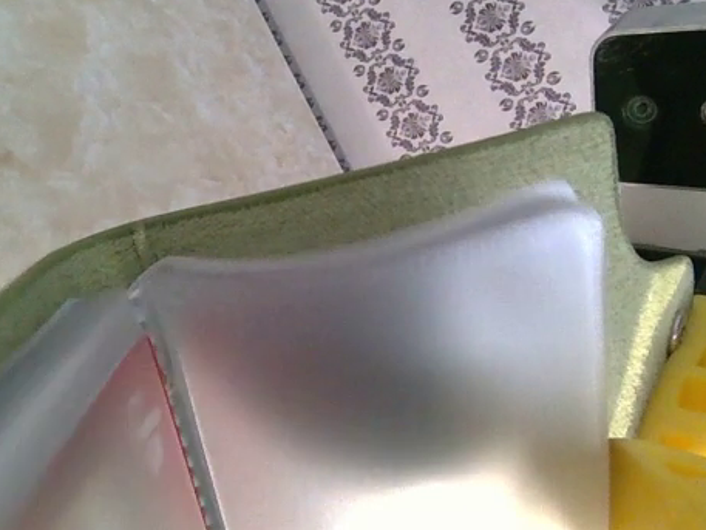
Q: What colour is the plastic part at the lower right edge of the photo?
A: Yellow
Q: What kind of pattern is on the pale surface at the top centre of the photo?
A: Ornate floral bands
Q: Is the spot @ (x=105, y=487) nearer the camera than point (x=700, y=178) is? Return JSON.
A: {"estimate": true}
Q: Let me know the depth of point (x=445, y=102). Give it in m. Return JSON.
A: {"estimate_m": 0.688}
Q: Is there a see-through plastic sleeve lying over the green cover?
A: Yes, there is.
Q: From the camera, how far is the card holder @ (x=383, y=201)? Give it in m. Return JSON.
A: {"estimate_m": 0.078}
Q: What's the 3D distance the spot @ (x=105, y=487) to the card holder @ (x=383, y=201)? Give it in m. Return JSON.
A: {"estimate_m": 0.047}
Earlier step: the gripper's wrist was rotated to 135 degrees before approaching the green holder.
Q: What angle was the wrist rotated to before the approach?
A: The wrist was rotated to 135 degrees.
